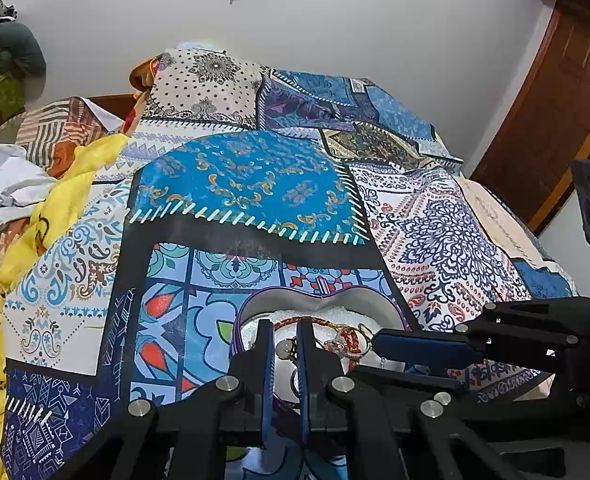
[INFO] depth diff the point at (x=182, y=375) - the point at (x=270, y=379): 6.1 centimetres
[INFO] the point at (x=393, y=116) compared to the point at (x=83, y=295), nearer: The point at (x=83, y=295)
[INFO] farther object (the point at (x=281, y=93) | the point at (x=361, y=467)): The point at (x=281, y=93)
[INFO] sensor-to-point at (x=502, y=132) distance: 168.4 centimetres
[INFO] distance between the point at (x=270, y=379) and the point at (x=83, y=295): 17.8 centimetres
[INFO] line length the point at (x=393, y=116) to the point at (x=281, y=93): 33.1 centimetres
